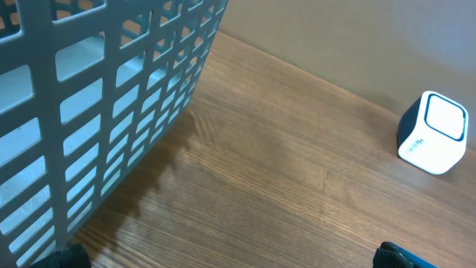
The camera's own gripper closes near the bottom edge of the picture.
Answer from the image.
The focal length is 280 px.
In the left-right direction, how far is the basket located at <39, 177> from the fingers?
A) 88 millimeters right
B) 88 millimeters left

B

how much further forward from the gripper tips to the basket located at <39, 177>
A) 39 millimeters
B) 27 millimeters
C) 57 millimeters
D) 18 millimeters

A

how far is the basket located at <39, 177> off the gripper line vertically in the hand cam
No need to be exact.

8 millimeters up

